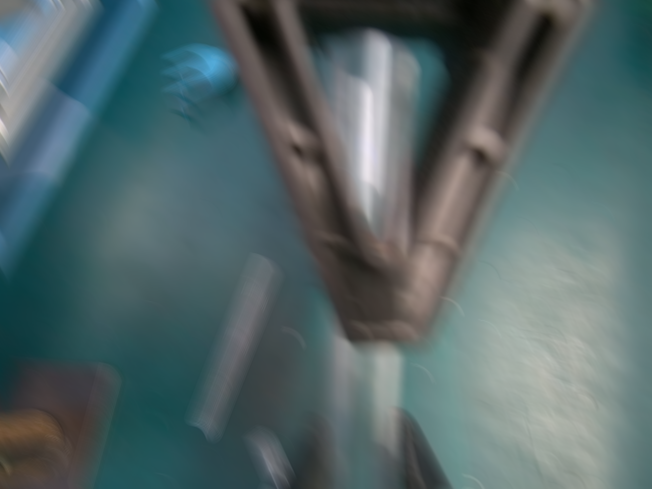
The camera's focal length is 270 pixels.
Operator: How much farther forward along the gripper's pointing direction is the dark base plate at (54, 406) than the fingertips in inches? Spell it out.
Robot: five inches
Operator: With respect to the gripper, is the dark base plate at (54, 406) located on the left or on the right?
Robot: left
